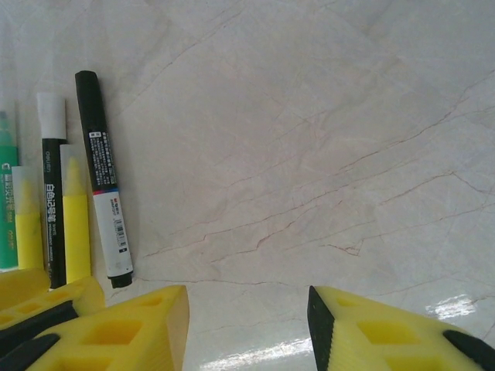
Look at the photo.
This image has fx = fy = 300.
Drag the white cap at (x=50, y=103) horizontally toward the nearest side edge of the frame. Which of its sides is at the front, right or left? left
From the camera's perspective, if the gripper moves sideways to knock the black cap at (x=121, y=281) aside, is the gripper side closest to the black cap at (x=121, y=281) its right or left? left
